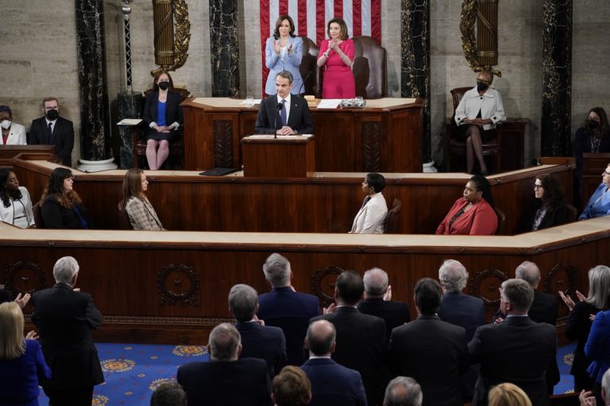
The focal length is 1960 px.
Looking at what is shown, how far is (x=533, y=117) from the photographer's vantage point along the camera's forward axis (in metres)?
28.3

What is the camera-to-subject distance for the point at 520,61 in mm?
28156

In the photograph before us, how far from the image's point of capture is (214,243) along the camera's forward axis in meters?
16.5

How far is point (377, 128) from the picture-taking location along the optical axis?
74.0ft

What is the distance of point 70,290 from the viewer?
12.9 metres

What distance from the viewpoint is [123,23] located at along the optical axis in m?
28.7

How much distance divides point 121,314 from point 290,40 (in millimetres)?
8335

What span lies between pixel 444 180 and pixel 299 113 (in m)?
2.36

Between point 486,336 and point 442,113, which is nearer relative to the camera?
point 486,336

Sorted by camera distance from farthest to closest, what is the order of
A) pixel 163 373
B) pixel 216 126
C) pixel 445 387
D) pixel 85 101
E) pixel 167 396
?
pixel 85 101 → pixel 216 126 → pixel 163 373 → pixel 445 387 → pixel 167 396

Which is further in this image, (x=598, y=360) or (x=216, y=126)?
(x=216, y=126)

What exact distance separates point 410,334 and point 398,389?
2143 millimetres

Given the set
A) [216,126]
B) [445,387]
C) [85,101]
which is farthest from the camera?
[85,101]

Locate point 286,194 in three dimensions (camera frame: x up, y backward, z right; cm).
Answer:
(8, -1970, -19)

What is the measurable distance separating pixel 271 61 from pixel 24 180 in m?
4.19

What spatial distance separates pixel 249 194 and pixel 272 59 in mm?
5129

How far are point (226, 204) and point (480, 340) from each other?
353 inches

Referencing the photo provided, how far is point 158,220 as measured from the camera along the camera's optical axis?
1912 centimetres

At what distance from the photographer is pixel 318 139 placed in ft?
75.2

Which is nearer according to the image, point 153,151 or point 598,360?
point 598,360

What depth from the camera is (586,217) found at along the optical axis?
66.0 feet

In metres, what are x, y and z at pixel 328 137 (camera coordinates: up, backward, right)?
(0.76, -22.86, 0.27)

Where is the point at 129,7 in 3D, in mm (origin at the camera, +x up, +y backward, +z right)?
(2779, -27797, -2486)
